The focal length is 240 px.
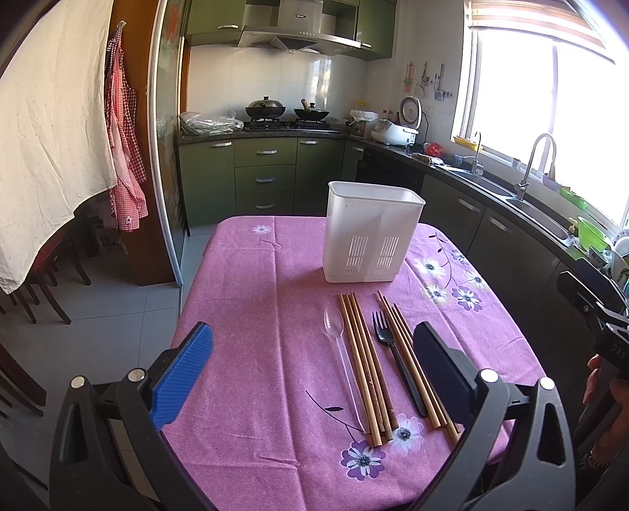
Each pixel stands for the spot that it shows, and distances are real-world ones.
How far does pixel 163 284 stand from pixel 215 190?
2.583 ft

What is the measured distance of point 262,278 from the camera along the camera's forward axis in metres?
0.404

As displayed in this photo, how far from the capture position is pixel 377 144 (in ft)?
4.872

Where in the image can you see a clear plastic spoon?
[341, 356]

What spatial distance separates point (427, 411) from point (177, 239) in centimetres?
158.5

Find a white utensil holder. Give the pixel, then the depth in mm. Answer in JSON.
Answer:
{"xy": [371, 233], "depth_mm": 352}

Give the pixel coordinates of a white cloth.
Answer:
(47, 130)

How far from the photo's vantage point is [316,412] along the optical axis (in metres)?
0.227

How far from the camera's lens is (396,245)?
0.372m

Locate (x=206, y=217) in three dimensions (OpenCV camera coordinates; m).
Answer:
(-0.837, -0.320, 1.773)

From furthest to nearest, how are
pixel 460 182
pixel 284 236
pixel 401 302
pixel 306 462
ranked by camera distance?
1. pixel 460 182
2. pixel 284 236
3. pixel 401 302
4. pixel 306 462

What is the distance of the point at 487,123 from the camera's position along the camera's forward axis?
1.203m

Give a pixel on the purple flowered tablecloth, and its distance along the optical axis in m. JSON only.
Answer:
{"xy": [251, 299], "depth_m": 0.363}

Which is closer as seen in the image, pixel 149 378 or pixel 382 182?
pixel 149 378

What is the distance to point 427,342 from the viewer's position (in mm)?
97

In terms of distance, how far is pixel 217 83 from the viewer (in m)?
1.579

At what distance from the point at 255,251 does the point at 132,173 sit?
0.921 m

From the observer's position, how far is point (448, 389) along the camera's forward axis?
73mm

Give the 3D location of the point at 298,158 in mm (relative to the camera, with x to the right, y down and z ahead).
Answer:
(-102, -762, 1753)

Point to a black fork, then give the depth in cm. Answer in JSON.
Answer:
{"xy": [404, 372], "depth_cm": 27.1}

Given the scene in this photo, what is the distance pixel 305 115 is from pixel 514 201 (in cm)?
166.6

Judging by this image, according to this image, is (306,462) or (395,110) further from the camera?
(395,110)
